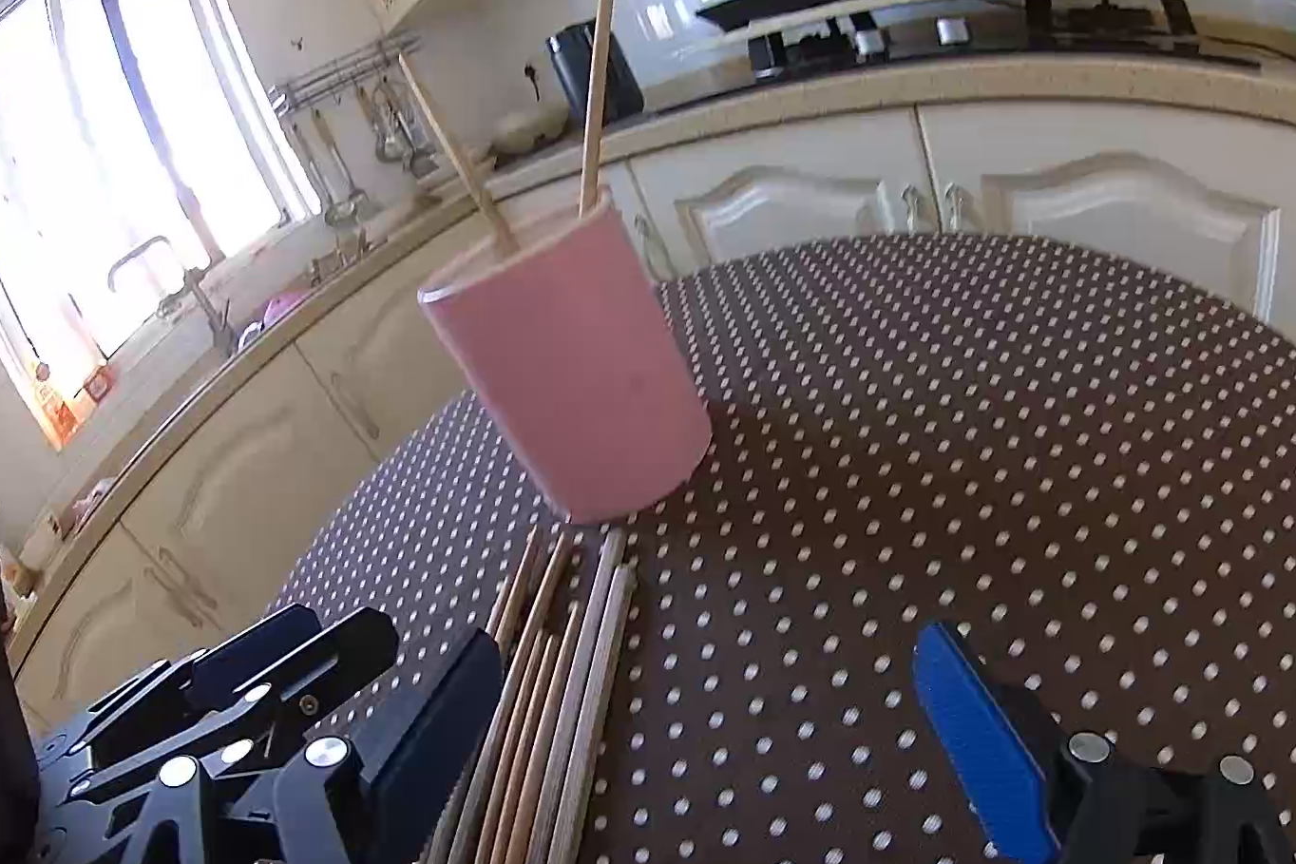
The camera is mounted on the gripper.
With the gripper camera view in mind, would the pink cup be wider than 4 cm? yes
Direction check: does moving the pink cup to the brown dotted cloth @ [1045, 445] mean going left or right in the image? right
